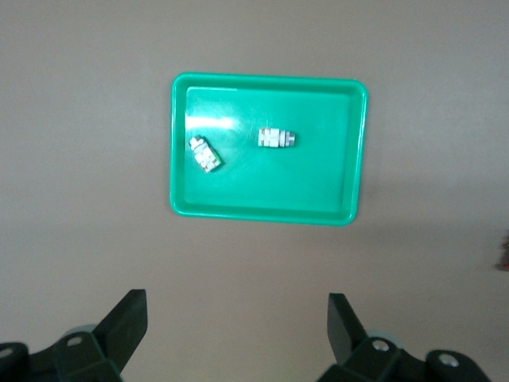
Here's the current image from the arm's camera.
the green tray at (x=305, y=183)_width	33.3 centimeters
